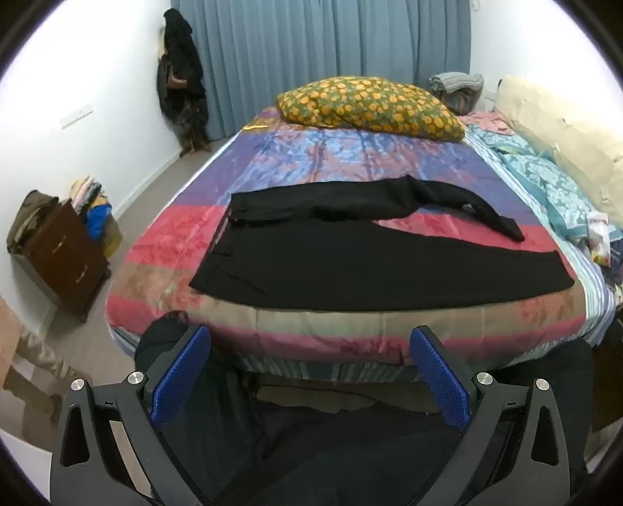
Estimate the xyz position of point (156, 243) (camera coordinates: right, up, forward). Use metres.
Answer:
(-0.399, 0.037, 0.540)

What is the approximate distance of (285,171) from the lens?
29.69 inches

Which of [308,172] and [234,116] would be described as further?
[234,116]

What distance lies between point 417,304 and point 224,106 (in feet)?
9.347

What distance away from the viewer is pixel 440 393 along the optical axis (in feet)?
0.244

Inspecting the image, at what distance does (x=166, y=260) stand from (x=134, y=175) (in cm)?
192.3

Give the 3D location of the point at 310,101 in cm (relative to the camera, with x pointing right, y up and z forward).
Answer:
(0.8, 79.8, 104.6)

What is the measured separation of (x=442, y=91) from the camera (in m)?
1.720

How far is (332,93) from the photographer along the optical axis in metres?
0.985

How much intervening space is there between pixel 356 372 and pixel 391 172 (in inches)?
24.66

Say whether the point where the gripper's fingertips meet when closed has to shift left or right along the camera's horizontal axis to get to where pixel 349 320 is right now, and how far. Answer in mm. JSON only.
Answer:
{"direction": "right", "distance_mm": 64}

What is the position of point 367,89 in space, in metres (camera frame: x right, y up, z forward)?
(0.294, 0.833, 0.954)

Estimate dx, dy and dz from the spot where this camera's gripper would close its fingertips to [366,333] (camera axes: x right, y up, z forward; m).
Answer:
(0.091, -0.084, 0.225)

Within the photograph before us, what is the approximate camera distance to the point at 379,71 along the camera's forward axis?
69.50 inches

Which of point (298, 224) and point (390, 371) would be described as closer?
point (390, 371)

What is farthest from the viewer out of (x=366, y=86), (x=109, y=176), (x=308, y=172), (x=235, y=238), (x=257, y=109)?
(x=257, y=109)

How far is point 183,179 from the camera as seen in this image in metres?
1.872

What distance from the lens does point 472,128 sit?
1.210 m

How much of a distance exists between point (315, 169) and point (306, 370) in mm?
603

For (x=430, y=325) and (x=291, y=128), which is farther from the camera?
(x=291, y=128)

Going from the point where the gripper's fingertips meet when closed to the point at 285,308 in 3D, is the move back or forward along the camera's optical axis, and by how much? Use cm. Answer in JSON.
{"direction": "forward", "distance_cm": 25.2}

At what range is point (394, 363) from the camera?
374mm

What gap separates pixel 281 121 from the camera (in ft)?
4.028

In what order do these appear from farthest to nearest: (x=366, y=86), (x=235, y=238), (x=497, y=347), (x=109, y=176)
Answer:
(x=109, y=176) > (x=366, y=86) > (x=235, y=238) > (x=497, y=347)

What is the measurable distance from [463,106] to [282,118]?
190.9 centimetres

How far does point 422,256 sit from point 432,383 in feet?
1.309

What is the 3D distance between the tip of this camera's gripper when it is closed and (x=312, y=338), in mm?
251
